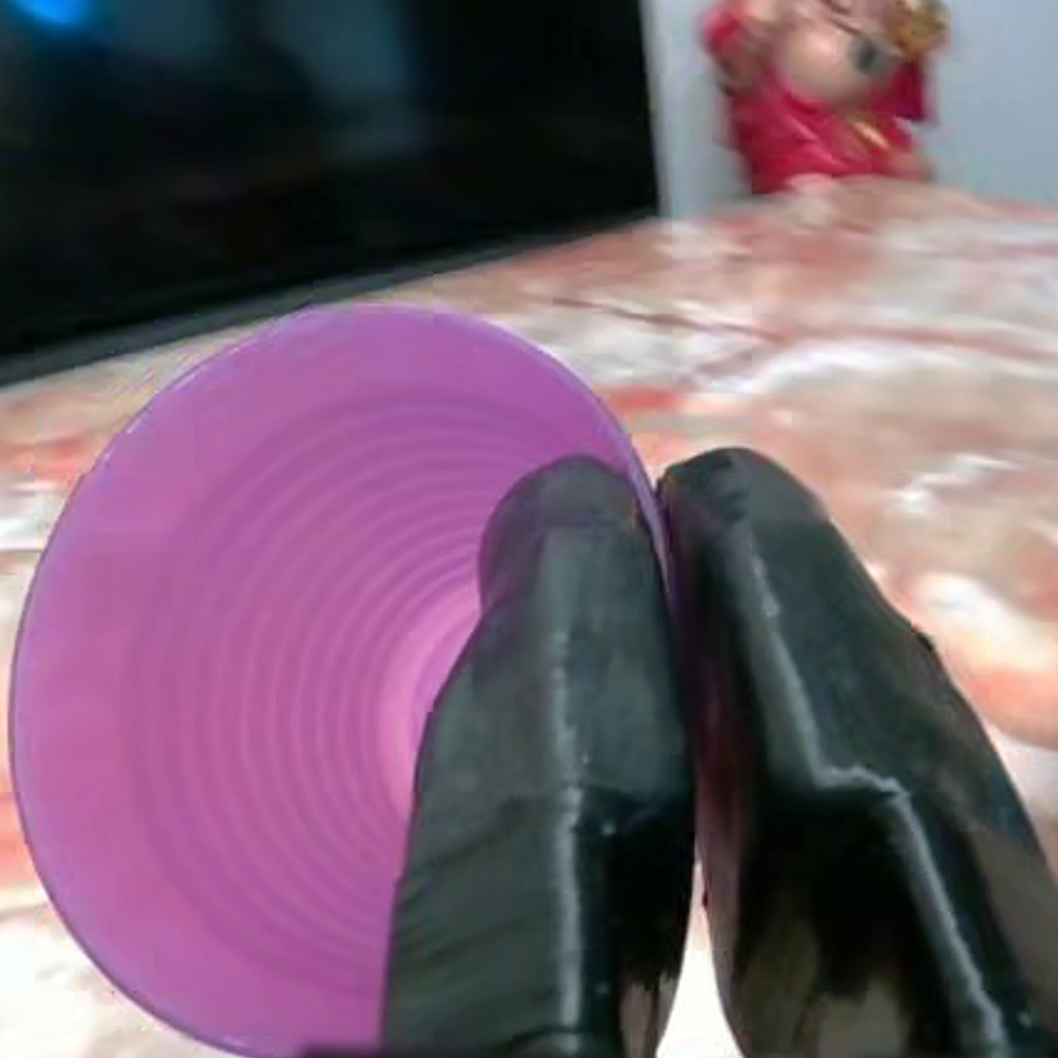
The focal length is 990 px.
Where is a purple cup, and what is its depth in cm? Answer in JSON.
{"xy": [255, 598], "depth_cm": 13.5}
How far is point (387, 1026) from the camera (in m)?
0.062
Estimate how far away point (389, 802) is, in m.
0.142
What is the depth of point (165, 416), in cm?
11.8
